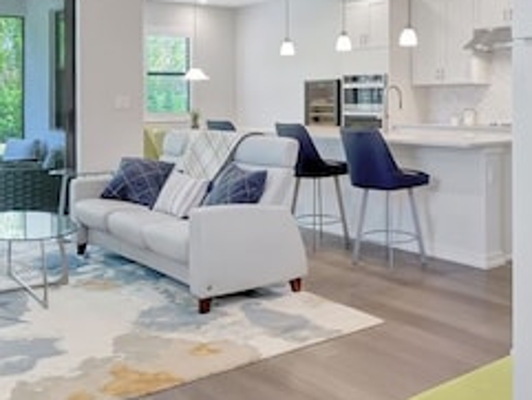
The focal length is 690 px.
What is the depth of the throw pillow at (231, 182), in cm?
418.0
